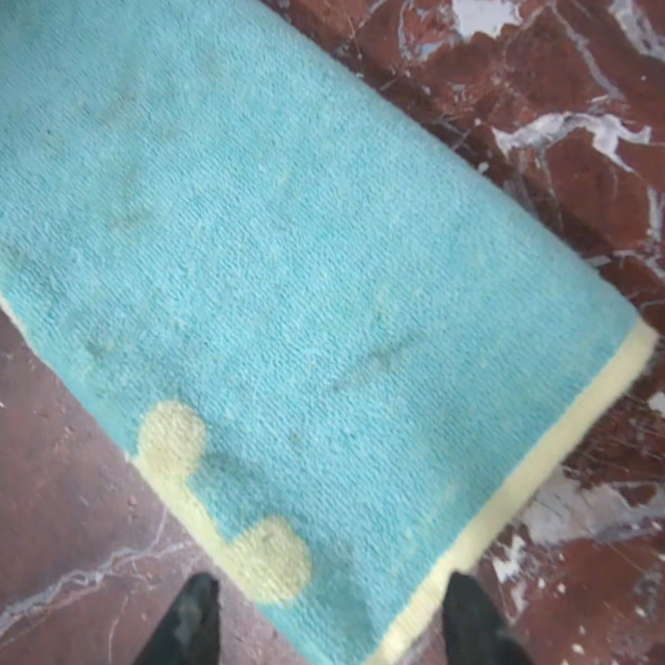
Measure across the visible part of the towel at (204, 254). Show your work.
Physical size ≈ 12.4 cm
Endpoints: (81, 404), (353, 75)
Apparent size = √((353 − 81)² + (404 − 75)²) = 427 px
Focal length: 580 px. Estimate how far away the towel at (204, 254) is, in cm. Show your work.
Distance from the camera = focal length × physical size ÷ apparent size = 580 × 12.4 ÷ 427 = 16.8 cm
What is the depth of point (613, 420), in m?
0.161
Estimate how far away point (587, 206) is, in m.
0.169
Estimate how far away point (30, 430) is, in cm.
20.8
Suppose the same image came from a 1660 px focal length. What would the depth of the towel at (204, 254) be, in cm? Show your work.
Distance from the camera = focal length × physical size ÷ apparent size = 1660 × 12.4 ÷ 427 = 48.2 cm
